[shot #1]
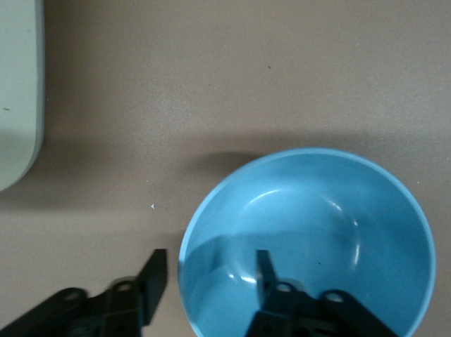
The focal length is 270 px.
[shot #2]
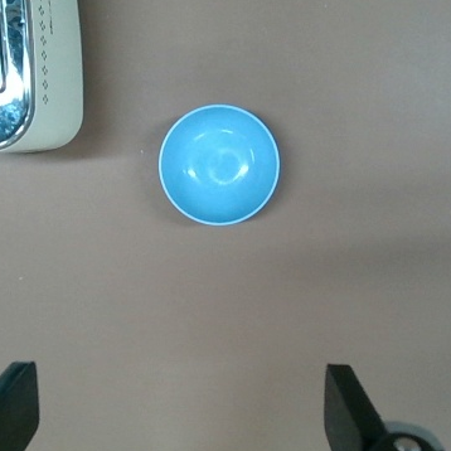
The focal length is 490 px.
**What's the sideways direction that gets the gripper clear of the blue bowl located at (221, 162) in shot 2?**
left

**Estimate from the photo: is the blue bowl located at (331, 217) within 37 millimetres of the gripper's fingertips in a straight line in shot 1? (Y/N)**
N

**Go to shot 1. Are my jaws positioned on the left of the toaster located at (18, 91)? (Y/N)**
N

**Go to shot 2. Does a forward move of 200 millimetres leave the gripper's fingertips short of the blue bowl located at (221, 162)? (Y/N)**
Y

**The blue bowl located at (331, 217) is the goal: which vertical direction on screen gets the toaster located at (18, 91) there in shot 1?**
down

